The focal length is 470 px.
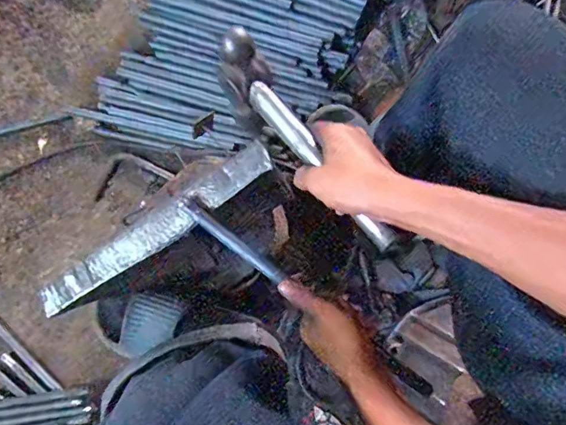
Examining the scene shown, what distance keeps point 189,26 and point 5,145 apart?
42.4 cm

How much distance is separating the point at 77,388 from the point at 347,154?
680mm

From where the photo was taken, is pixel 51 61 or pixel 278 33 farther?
pixel 51 61

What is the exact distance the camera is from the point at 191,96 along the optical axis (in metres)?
0.884

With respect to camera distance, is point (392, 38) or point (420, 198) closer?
point (420, 198)

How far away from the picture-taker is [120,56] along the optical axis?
93.1cm

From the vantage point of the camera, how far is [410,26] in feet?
2.933

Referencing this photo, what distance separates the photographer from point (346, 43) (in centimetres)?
86.2

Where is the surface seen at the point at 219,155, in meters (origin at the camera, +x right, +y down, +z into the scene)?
(-0.115, -0.103, 0.857)

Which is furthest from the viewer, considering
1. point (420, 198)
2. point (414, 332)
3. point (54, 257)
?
point (54, 257)

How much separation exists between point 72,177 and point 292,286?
60.0 centimetres

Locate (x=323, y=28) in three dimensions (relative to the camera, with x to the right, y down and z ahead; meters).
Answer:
(0.073, -0.332, 0.844)

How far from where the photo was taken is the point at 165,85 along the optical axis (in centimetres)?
89.8

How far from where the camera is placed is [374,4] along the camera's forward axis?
0.849 meters

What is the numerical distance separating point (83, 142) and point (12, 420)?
1.681ft

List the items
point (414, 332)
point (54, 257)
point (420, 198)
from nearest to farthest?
point (420, 198) → point (414, 332) → point (54, 257)

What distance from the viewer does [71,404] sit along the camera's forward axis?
2.661ft

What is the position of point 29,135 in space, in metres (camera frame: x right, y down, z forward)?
(-0.492, -0.149, 0.914)

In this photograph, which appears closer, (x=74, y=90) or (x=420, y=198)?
(x=420, y=198)

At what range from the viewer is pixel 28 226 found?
88.6 cm

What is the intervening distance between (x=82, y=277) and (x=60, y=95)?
54.4 centimetres

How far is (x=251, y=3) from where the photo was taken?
0.853 meters

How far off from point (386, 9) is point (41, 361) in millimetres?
893
